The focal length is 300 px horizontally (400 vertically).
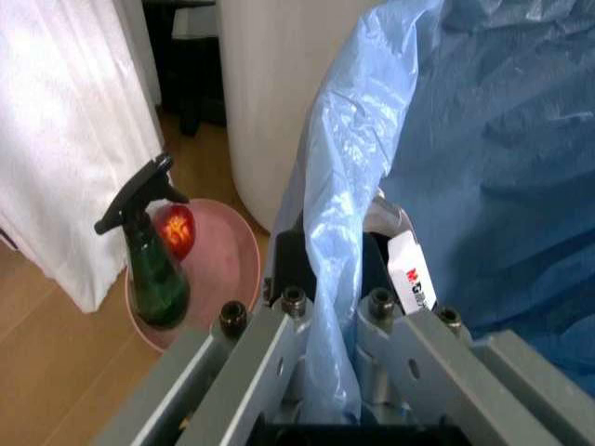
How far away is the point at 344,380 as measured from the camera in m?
0.087

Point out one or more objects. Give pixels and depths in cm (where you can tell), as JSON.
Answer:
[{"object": "pink dish", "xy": [219, 269], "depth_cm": 49.8}, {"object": "green spray bottle", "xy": [153, 265], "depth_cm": 37.5}, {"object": "white wrapper", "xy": [413, 280], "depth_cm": 17.5}, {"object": "blue bag", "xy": [335, 233]}]

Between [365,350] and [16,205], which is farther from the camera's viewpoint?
[16,205]

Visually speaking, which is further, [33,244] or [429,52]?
[33,244]

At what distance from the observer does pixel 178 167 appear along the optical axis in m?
0.580

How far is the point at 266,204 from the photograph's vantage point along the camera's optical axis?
0.501 m

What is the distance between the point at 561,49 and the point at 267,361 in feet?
0.620

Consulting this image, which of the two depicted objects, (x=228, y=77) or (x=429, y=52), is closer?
(x=429, y=52)

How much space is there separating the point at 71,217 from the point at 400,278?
39.3cm

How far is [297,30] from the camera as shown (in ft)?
0.963

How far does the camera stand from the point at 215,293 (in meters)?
0.482

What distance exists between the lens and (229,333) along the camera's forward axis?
3.52 inches

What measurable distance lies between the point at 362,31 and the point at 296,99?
0.792ft

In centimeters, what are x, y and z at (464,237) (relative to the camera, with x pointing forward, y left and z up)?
(22.6, -13.0, -0.8)

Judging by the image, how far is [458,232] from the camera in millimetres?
225

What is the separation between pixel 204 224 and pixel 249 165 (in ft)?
0.395

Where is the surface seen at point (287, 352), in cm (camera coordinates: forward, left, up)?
(8.6, 0.2, -2.8)

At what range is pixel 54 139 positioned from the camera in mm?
319
